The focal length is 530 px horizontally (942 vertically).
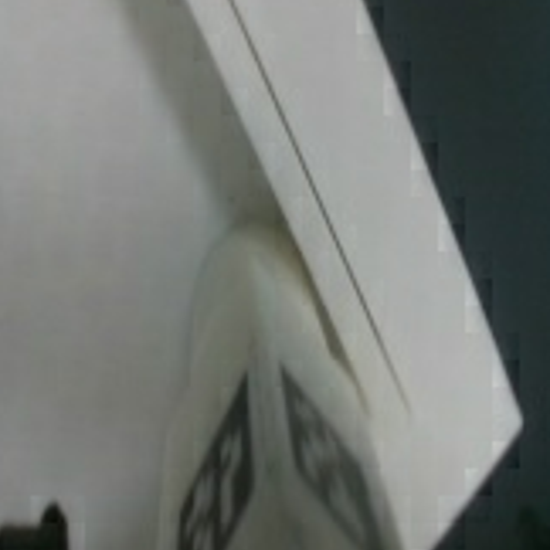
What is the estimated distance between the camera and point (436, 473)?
130 mm

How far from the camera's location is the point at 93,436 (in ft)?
0.485

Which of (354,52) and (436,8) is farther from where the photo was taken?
(436,8)

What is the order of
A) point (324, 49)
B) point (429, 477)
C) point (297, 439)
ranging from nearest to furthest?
point (297, 439) → point (324, 49) → point (429, 477)

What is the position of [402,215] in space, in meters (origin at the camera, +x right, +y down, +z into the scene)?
(0.027, -0.007, 0.117)

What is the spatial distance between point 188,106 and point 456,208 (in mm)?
75

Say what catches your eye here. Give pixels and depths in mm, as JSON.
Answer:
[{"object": "leg", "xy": [283, 477], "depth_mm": 73}]

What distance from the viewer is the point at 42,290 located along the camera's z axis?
5.48 inches

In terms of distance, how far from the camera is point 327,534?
74 millimetres

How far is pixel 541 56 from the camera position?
5.69 inches

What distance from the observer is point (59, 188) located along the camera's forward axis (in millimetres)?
135

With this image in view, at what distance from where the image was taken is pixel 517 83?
145 millimetres

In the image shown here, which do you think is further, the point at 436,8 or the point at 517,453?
the point at 517,453

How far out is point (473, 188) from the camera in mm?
149

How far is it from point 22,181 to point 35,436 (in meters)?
0.041

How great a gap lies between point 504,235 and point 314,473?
0.095 metres

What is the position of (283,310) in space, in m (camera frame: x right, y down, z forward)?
(0.002, 0.004, 0.111)

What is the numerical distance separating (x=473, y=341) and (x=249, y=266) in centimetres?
5.2
